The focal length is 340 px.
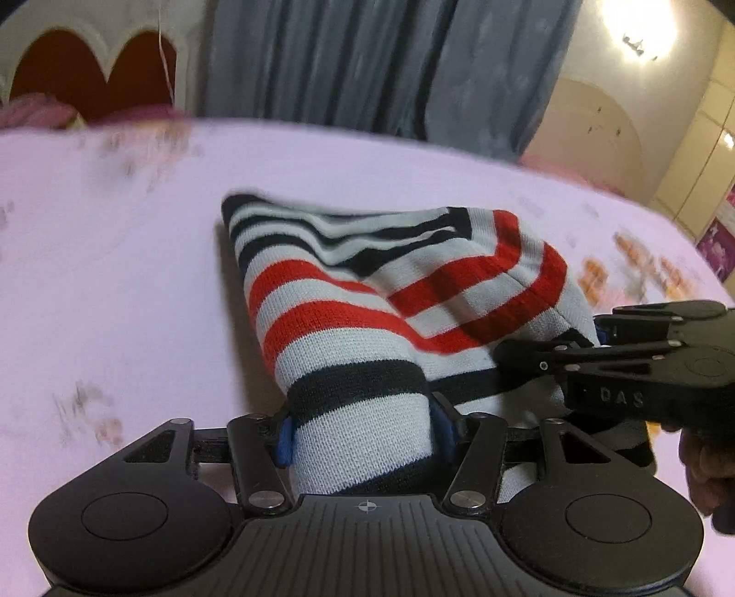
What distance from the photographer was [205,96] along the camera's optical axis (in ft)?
3.416

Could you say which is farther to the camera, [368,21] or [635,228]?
[368,21]

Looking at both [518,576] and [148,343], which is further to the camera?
[148,343]

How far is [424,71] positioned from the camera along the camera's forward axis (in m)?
1.168

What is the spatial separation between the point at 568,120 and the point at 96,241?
6.720 feet

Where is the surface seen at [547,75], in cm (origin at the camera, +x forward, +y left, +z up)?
(117.2, -84.3, 115.0)

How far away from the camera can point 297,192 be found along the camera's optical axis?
0.374 m

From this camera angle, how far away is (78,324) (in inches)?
7.45

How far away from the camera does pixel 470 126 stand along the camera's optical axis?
1.376 m

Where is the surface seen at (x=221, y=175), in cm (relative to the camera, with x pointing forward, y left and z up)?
(36.5, 18.1, 17.1)

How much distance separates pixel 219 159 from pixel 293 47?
103.3 cm

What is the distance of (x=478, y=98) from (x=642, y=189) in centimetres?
173.0

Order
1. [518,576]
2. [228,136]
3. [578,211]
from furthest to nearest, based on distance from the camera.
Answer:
[578,211]
[228,136]
[518,576]

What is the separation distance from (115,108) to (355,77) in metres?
1.025

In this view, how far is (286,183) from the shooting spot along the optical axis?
15.01 inches

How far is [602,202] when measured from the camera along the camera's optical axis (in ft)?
2.223

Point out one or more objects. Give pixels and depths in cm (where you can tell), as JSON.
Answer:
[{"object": "pink floral bedsheet", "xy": [115, 275], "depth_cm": 22.8}, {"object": "striped knit garment", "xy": [367, 311]}]

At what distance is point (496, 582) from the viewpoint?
38 mm
